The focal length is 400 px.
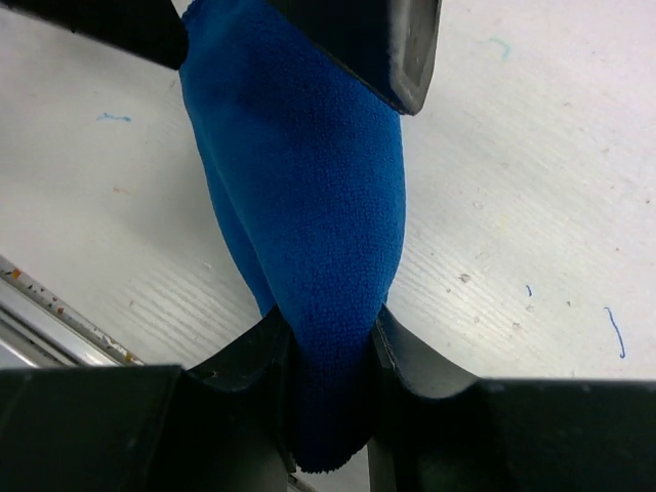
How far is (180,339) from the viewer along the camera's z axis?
18.0 centimetres

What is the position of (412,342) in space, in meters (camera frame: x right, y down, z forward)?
(0.018, 0.021, 0.094)

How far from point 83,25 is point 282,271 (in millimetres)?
91

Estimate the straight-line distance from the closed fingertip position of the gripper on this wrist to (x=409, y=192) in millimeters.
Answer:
74

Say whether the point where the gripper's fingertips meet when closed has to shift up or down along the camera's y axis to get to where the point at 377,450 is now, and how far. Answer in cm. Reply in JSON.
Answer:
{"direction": "down", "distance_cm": 2.9}

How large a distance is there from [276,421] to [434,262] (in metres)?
0.127

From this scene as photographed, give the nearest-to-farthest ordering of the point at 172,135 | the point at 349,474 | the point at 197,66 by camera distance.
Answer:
1. the point at 197,66
2. the point at 349,474
3. the point at 172,135

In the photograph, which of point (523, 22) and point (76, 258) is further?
point (523, 22)

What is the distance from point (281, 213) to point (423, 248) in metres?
0.095

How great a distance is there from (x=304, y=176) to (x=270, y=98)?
3.0 centimetres

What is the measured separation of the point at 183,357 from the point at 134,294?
0.120ft

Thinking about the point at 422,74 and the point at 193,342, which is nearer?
the point at 422,74

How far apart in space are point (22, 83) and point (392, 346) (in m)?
0.223

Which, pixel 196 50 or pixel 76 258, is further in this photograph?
pixel 76 258

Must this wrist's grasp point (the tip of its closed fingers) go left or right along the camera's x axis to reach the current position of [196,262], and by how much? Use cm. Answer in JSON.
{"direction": "left", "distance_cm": 6.3}

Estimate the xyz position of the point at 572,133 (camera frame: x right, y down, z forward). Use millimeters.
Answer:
(118, -60, 200)

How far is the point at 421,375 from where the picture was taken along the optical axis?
0.073 metres

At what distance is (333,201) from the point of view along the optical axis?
112 mm

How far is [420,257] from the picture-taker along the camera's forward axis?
18.9 centimetres

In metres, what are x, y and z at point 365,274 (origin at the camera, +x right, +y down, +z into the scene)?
(0.008, 0.006, 0.109)

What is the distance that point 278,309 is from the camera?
118 millimetres

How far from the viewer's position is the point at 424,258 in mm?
189

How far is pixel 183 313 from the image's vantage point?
0.182 m

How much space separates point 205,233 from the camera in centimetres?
18.8

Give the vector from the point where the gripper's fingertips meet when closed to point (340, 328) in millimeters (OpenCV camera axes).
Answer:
(3, 1, -47)

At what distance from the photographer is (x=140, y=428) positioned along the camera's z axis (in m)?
0.033

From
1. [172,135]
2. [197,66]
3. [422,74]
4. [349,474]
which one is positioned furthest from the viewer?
[172,135]
